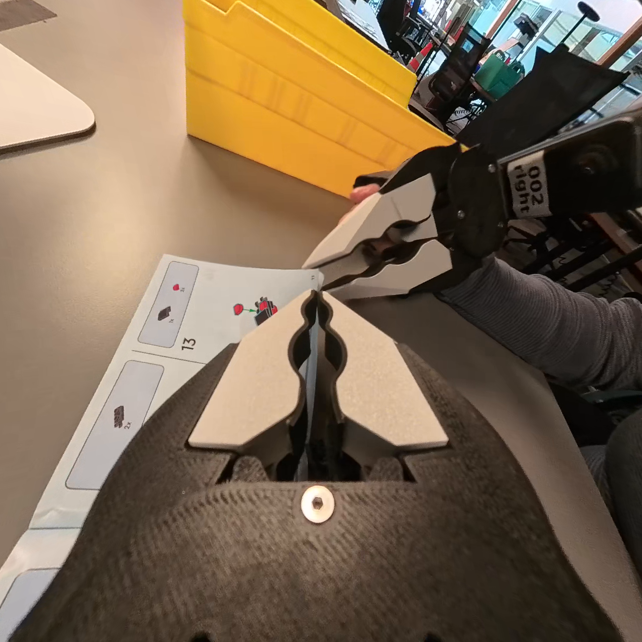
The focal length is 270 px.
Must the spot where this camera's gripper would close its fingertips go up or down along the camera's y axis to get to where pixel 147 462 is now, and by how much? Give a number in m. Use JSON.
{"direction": "down", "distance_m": 0.047}

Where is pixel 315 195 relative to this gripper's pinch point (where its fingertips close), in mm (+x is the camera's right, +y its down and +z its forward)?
(-6, -122, 143)

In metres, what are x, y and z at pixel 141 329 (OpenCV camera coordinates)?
(-0.095, 0.005, 0.143)

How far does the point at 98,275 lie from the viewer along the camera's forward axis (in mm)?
148

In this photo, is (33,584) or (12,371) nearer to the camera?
(33,584)

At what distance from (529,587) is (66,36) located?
1.449 ft

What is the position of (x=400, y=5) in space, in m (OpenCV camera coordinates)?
(1.081, -4.282, 3.652)

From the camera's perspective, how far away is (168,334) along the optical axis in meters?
0.15

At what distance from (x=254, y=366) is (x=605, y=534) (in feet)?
1.10

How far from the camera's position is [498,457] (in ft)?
0.20

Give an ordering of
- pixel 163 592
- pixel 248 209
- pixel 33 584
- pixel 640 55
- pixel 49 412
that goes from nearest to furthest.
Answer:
pixel 163 592
pixel 33 584
pixel 49 412
pixel 248 209
pixel 640 55

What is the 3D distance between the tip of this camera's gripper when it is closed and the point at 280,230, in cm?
11.4

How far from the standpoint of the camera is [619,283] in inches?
106.04

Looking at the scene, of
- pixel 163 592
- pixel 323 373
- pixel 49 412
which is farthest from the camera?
pixel 323 373

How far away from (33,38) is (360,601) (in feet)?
1.34

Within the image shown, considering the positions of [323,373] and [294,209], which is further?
[294,209]

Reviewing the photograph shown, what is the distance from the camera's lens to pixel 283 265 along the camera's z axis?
0.710ft

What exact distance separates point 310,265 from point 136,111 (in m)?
0.23

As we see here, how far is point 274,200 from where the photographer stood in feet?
0.84

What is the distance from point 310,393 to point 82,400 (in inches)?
4.31

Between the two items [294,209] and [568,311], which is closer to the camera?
[294,209]

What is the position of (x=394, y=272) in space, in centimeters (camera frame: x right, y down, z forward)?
(4.7, -3.1, 17.4)

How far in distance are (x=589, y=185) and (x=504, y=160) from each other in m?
0.07

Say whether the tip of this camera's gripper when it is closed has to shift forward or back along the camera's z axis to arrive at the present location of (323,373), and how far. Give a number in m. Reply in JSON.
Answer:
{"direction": "forward", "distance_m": 0.030}

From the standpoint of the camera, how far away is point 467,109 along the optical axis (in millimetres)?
3783

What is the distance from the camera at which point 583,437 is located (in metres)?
0.44

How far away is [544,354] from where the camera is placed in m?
0.30
